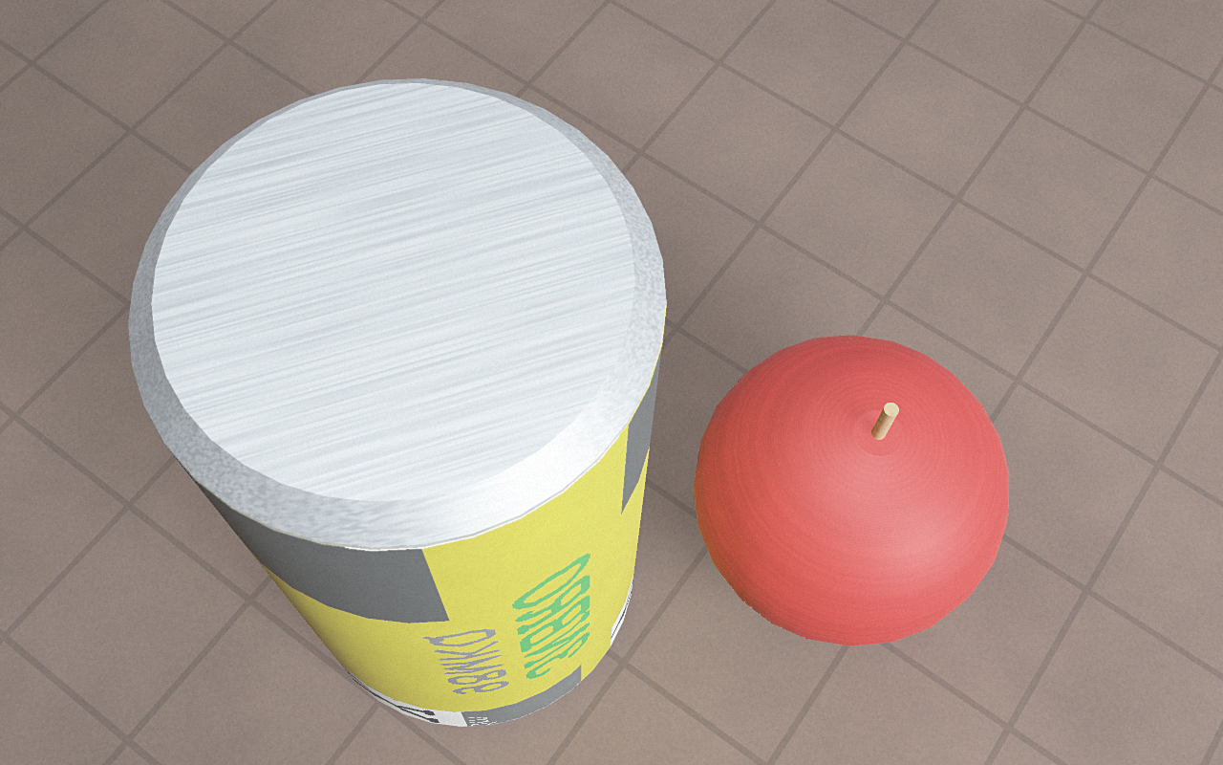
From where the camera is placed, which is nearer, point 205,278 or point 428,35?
point 205,278

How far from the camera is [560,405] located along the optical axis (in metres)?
0.14

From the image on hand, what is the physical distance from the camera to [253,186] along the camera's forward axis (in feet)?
0.51

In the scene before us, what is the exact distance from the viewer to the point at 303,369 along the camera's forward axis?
144 millimetres

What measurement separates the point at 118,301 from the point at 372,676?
123 millimetres

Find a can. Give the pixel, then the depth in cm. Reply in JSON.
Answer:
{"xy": [417, 382], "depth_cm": 14.4}

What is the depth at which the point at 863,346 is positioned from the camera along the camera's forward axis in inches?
9.02

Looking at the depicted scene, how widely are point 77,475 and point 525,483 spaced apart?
16.5 cm

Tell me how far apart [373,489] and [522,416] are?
0.061ft

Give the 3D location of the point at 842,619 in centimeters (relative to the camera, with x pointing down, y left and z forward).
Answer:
(4.2, -4.1, 22.1)

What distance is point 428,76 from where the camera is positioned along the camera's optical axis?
315 mm

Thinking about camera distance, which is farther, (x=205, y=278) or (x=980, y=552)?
(x=980, y=552)

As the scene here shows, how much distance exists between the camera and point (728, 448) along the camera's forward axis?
0.741 feet

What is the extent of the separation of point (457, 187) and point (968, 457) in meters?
0.11

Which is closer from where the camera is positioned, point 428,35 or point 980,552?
point 980,552

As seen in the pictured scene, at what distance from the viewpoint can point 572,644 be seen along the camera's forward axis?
212mm

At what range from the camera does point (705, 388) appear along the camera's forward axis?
27.9cm

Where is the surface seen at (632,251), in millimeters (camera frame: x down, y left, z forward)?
(-16, -3, 152)
